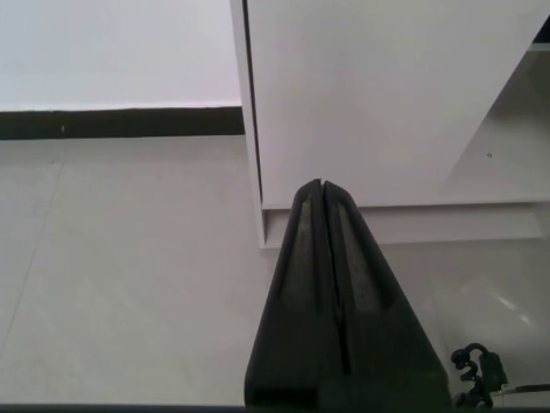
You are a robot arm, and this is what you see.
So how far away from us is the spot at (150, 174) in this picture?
25.7 inches.
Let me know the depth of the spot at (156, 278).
22.1 inches.
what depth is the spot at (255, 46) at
11.6 inches.
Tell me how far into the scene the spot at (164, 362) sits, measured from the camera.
19.7 inches.
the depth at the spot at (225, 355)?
19.9 inches.
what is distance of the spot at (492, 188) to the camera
19.2 inches.
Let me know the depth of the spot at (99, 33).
21.2 inches.
